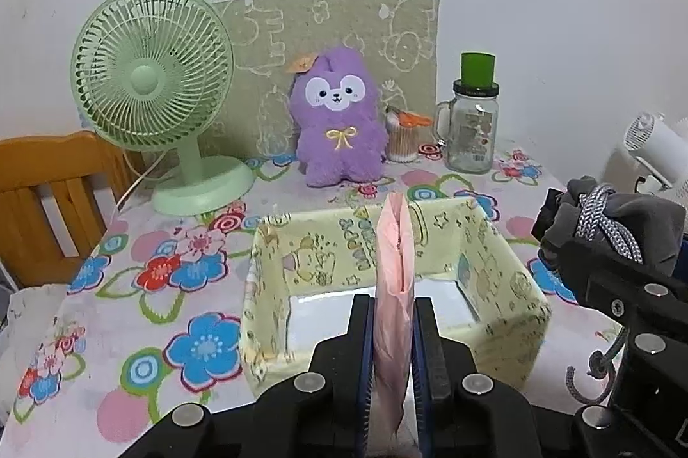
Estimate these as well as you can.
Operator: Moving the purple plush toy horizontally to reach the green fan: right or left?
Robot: Left
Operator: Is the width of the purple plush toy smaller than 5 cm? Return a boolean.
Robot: False
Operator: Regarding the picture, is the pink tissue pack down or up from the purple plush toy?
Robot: Down
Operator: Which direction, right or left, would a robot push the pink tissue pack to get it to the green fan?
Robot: Left
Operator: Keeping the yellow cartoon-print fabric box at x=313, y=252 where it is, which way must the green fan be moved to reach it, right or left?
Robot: Right
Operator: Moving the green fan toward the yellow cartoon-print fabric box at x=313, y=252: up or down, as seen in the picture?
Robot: Down
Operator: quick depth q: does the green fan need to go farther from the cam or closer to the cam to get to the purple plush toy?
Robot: Farther
